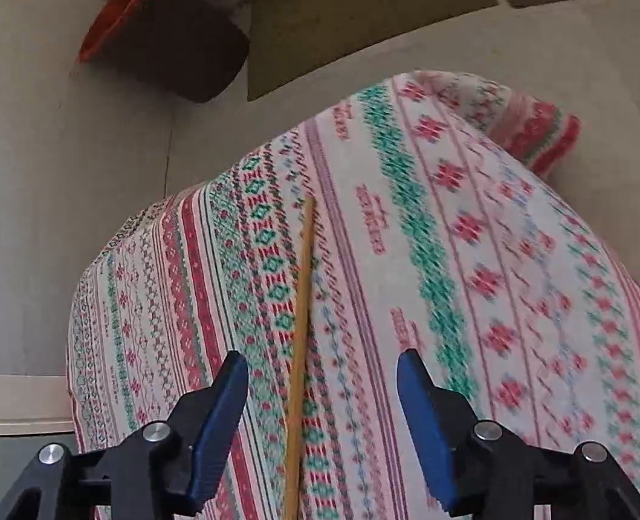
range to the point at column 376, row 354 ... 191mm
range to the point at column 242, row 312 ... 237mm
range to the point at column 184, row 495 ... 60mm
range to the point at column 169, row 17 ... 529mm
